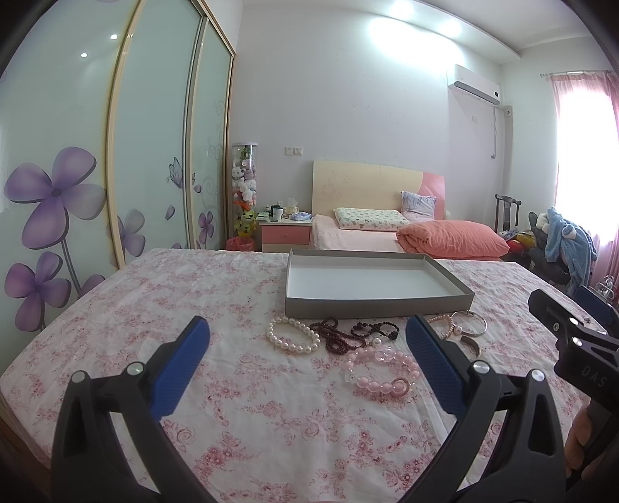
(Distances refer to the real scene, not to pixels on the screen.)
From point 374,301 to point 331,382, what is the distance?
0.141 m

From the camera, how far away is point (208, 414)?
0.563ft

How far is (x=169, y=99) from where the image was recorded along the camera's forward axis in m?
1.019

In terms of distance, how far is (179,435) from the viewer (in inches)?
5.55

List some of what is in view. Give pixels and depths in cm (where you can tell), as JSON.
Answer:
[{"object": "thin silver bangle", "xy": [470, 322]}, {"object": "pink bead bracelet", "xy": [381, 370]}, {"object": "shallow grey tray", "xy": [377, 306], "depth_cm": 33.1}, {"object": "bed", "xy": [387, 236], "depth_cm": 184.3}, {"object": "floral cloth", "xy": [155, 310], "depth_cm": 31.7}, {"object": "nightstand", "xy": [285, 232], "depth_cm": 213.2}]

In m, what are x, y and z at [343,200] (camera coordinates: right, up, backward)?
(0.354, 0.522, -2.340)

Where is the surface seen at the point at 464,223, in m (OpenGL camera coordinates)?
(1.071, 0.197, -1.374)

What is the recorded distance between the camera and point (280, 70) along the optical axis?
191.9cm

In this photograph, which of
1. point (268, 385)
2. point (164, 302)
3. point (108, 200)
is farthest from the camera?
point (108, 200)

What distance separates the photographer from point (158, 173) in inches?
43.16

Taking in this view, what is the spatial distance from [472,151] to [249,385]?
324.1 cm

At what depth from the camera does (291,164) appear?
227.9cm

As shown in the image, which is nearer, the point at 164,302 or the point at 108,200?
the point at 164,302

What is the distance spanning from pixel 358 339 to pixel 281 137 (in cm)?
229.8

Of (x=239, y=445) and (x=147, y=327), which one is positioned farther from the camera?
(x=147, y=327)

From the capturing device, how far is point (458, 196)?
7.989 feet

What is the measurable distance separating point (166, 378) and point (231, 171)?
7.454 feet

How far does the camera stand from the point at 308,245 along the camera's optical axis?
84.80 inches
